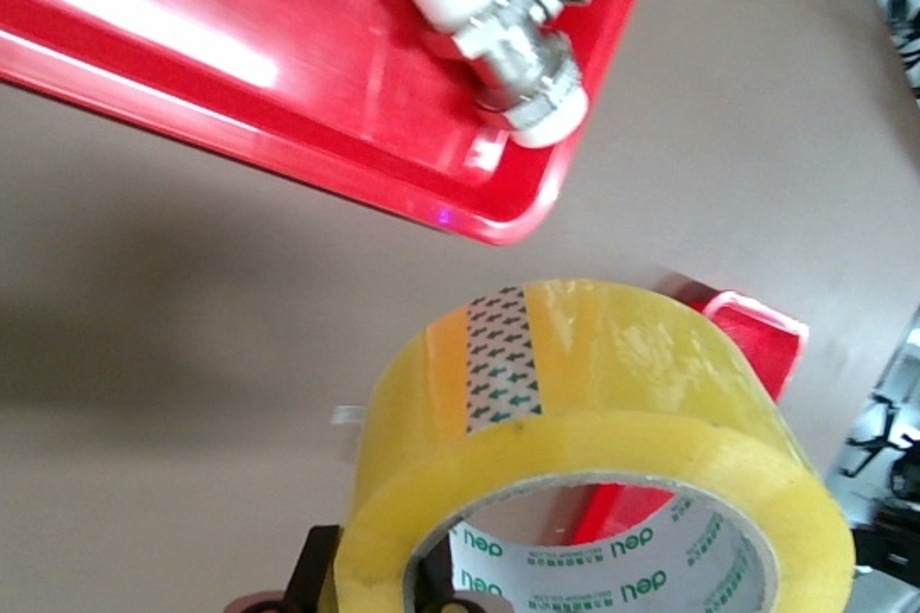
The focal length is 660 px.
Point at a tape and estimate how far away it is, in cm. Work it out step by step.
Pixel: (551, 384)
Edge pixels: (358, 477), (831, 499)
Apparent span = sqrt((831 - 358)^2 + (499 - 477)^2) = 474 px
Physical span ≈ 8.9 cm
Distance from the camera = focal length * physical span / apparent span = 660 * 8.9 / 474 = 12.4 cm
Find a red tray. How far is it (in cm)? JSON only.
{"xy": [304, 78], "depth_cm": 26.9}
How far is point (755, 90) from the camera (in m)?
0.503
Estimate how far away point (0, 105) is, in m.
0.210
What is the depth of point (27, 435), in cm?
25.5
